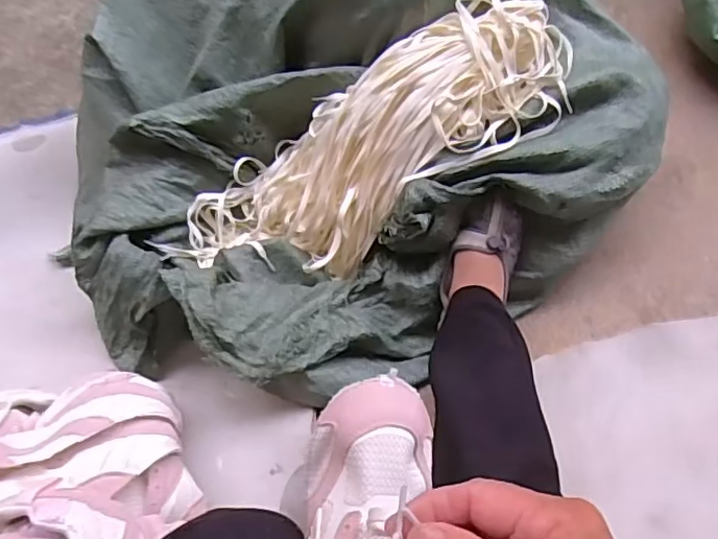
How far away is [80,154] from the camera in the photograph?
92.6cm

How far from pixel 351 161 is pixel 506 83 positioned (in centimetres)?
20.5

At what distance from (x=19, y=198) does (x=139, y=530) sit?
635 millimetres

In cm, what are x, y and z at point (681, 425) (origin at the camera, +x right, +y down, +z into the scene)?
(39.8, 19.2, 72.8)

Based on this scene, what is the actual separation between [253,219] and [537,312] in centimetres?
42.0

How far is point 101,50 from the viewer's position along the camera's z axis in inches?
32.14

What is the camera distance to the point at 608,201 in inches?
29.05

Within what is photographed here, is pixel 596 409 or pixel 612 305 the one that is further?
pixel 612 305

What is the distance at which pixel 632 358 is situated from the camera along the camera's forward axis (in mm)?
770

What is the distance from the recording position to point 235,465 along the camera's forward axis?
2.470 feet

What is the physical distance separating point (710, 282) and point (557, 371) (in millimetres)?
280

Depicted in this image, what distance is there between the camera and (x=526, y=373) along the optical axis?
23.58 inches

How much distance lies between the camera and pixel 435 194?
0.698 meters

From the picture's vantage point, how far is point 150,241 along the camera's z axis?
2.661 ft

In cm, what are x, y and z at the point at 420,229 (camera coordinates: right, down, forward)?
(7.3, -4.8, 71.5)

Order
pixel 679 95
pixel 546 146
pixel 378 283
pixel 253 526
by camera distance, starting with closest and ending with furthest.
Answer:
pixel 253 526 < pixel 546 146 < pixel 378 283 < pixel 679 95

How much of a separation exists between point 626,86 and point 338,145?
0.362m

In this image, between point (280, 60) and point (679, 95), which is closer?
point (280, 60)

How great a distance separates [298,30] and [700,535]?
30.24 inches

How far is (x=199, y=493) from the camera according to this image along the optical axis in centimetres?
68.4

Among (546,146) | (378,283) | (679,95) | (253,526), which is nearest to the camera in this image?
(253,526)

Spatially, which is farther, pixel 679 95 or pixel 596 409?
pixel 679 95

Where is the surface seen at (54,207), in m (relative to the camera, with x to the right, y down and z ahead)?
(-0.472, -0.096, 0.953)
